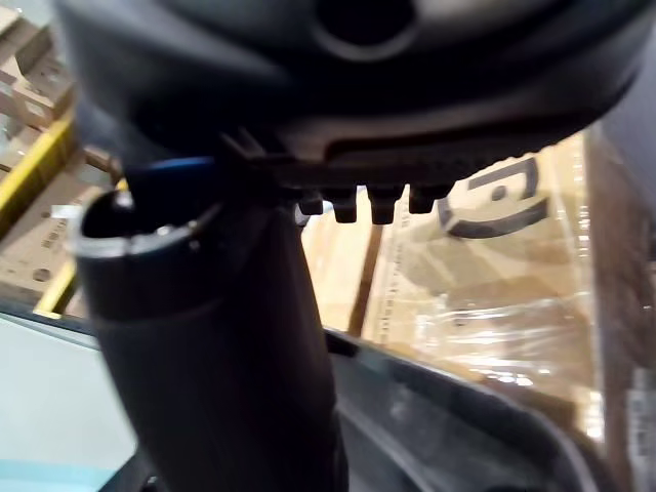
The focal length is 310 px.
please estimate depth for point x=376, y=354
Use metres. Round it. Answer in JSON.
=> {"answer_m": 0.14}
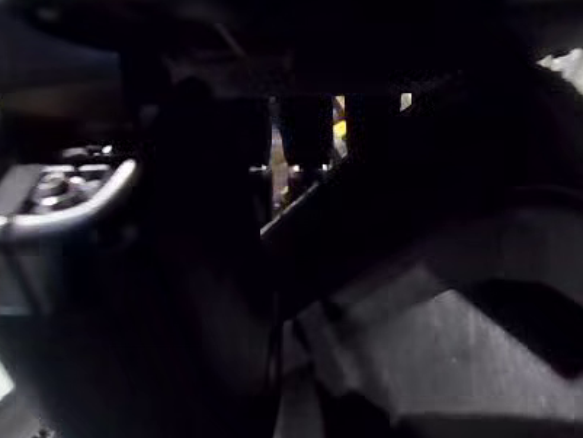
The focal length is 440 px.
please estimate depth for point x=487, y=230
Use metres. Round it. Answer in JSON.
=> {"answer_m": 0.07}
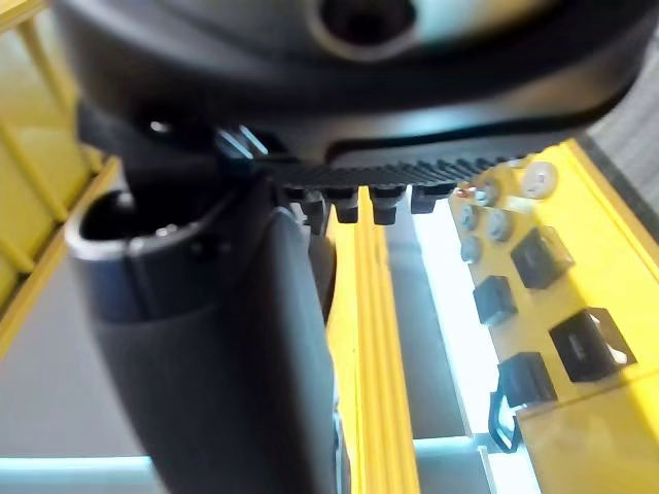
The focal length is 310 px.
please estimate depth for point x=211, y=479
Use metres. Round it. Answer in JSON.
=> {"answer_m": 0.06}
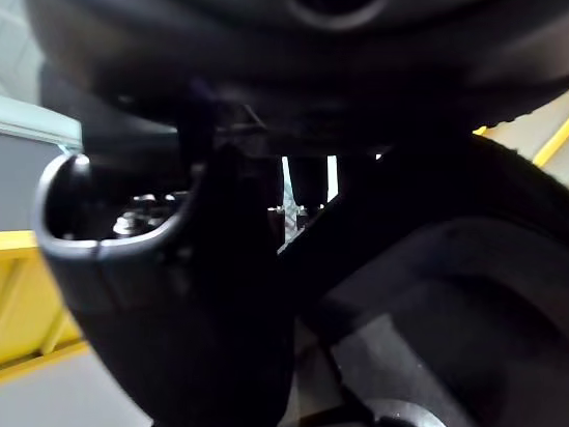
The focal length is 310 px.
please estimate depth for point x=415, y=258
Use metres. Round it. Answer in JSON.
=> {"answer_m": 0.06}
